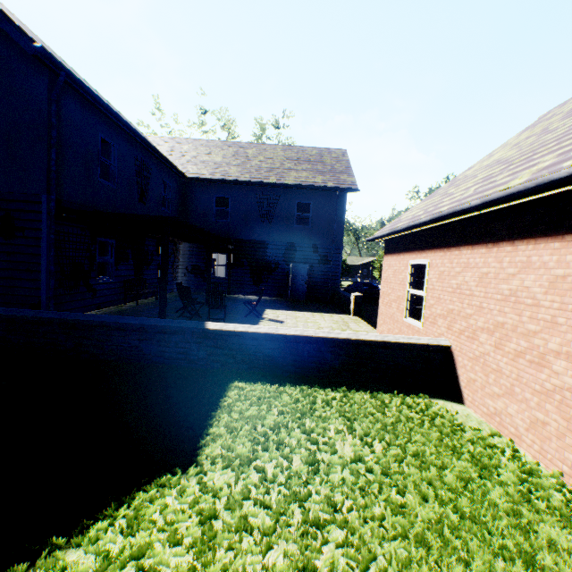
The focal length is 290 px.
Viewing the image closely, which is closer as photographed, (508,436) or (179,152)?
(508,436)

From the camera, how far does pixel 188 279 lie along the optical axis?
1791 cm

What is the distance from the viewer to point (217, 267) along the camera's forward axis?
90.4 ft

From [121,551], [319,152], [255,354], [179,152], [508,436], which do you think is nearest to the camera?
[121,551]

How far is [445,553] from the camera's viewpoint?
83.5 inches

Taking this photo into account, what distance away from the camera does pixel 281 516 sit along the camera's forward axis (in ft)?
7.89

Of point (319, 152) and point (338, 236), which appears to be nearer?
point (338, 236)

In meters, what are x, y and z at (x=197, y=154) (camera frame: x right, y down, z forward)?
(-6.14, -9.20, 19.95)

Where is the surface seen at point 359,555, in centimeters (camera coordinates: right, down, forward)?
(55, 200, 212)

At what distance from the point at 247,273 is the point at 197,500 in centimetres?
1573

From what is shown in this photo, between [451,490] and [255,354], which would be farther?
[255,354]

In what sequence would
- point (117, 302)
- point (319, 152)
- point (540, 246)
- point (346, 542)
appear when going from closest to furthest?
point (346, 542) < point (540, 246) < point (117, 302) < point (319, 152)

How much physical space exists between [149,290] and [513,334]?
1328cm

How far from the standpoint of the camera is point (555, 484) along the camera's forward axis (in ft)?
10.1

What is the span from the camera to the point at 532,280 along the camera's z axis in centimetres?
372

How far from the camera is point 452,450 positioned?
11.3ft

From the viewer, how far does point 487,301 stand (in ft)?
14.8

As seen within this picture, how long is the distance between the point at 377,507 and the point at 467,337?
137 inches

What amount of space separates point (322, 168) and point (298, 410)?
18.1 metres

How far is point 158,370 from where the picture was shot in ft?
16.8

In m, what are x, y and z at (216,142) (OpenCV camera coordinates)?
(-5.31, -11.00, 21.92)

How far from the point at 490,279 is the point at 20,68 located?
12026 mm

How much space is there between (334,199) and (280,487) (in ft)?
55.0
